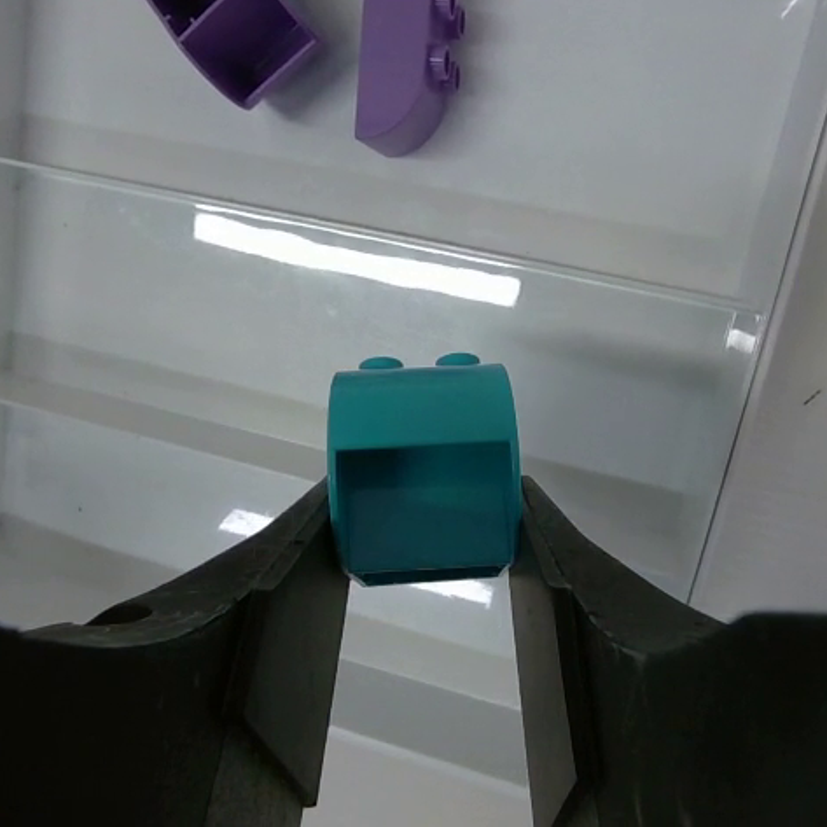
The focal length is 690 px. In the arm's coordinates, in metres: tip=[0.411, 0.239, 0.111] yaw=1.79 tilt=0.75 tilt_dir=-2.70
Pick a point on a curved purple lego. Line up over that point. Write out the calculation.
Curved purple lego: pixel (413, 76)
Spot straight below the gripper: (430, 490)
Error right in the picture ≈ -0.018 m
Error up in the picture ≈ 0.103 m
Picture right, in the arm's axes = (cos(yaw), sin(yaw)) = (cos(1.79), sin(1.79)) = (-0.217, 0.976)
Picture up, in the arm's axes = (-sin(yaw), cos(yaw)) = (-0.976, -0.217)
Move = error right × picture right + error up × picture up = -0.018 × (-0.217, 0.976) + 0.103 × (-0.976, -0.217) = (-0.097, -0.040) m
Target = tip + move = (0.411, 0.239) + (-0.097, -0.040) = (0.314, 0.199) m
Length of the move = √((-0.097)² + (-0.040)²) = 0.105 m
Lined up to begin with (within 0.02 m)? 0.105 ≥ 0.02, so no
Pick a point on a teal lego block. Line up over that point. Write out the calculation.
Teal lego block: pixel (420, 478)
Spot straight below the gripper: (430, 490)
Error right in the picture ≈ 0.004 m
Error up in the picture ≈ 0.009 m
Picture right, in the arm's axes = (cos(yaw), sin(yaw)) = (cos(1.79), sin(1.79)) = (-0.217, 0.976)
Picture up, in the arm's axes = (-sin(yaw), cos(yaw)) = (-0.976, -0.217)
Move = error right × picture right + error up × picture up = 0.004 × (-0.217, 0.976) + 0.009 × (-0.976, -0.217) = (-0.010, 0.002) m
Target = tip + move = (0.411, 0.239) + (-0.010, 0.002) = (0.401, 0.241) m
Length of the move = √((-0.010)² + 0.002²) = 0.010 m
Lined up to begin with (within 0.02 m)? 0.010 < 0.02, so yes
